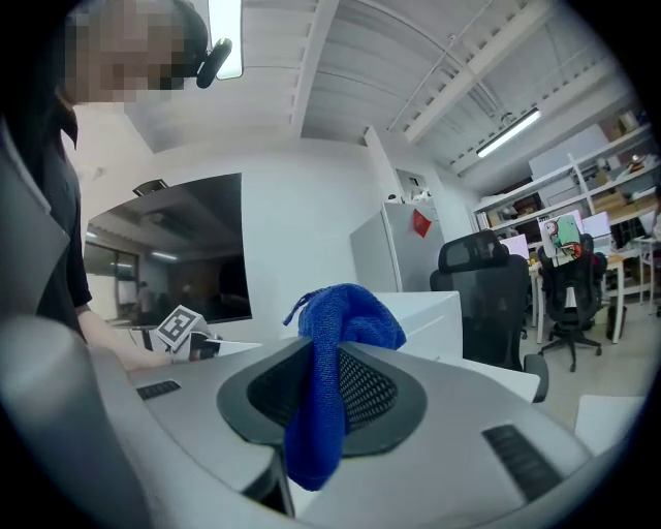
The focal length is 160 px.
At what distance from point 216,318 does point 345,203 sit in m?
1.38

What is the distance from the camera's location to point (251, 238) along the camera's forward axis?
1.19 m

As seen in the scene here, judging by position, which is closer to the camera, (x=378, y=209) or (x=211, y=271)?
(x=211, y=271)

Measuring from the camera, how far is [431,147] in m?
1.89

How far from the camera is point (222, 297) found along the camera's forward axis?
575mm

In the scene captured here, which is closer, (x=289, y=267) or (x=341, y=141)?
(x=289, y=267)

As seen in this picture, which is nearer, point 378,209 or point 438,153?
point 378,209

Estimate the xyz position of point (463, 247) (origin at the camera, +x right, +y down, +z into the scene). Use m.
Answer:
(0.704, -0.079, 0.664)

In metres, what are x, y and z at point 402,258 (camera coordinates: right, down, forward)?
(0.423, -0.022, 0.843)

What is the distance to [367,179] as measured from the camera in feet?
5.24

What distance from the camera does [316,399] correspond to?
89 millimetres

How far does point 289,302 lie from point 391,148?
1.99 meters

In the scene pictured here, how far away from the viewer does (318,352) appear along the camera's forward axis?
0.10m

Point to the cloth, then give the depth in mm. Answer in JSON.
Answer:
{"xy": [331, 351], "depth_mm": 100}

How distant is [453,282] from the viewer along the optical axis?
27.57 inches

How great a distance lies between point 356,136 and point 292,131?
866 mm

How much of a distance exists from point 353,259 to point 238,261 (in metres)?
0.99

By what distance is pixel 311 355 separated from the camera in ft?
0.32
